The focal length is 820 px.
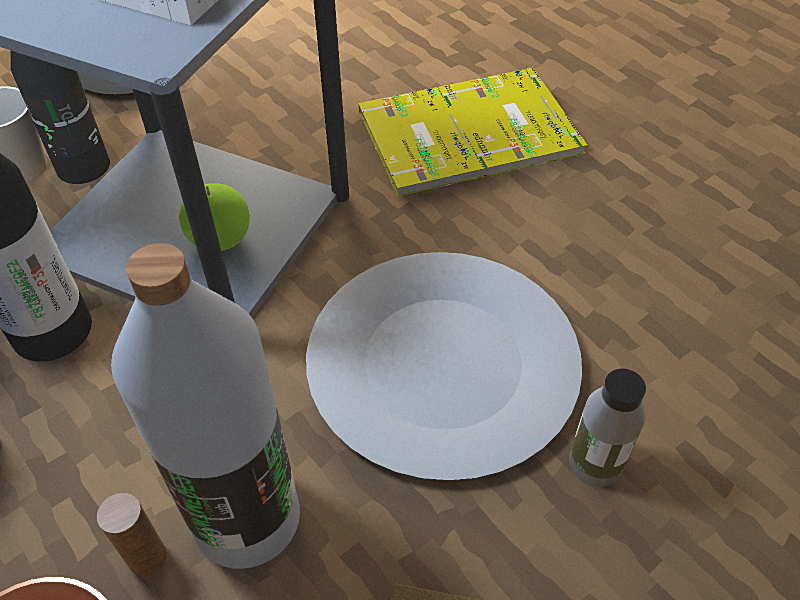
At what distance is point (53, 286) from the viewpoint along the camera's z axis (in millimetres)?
714

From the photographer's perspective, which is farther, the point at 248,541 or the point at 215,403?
the point at 248,541

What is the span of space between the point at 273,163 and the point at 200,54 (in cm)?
36.0

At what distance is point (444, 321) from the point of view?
2.584ft

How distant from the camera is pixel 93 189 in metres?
0.90

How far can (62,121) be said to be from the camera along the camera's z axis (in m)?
0.85

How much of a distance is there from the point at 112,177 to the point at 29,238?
0.26 m

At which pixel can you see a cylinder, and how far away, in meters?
(132,533), 0.583 meters

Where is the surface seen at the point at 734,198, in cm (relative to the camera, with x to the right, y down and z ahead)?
(36.7, -11.1, 89.7)

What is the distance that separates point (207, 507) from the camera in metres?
0.55

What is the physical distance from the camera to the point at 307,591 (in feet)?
2.07

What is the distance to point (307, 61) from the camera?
105.9cm

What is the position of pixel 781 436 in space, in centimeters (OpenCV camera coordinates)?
(33.2, 11.9, 71.2)

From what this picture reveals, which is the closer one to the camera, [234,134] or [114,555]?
[114,555]

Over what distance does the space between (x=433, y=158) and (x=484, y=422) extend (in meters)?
0.34

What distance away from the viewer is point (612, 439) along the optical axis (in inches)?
24.49

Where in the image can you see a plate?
(444, 366)

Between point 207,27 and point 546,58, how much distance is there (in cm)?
58.3

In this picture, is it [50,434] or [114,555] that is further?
[50,434]
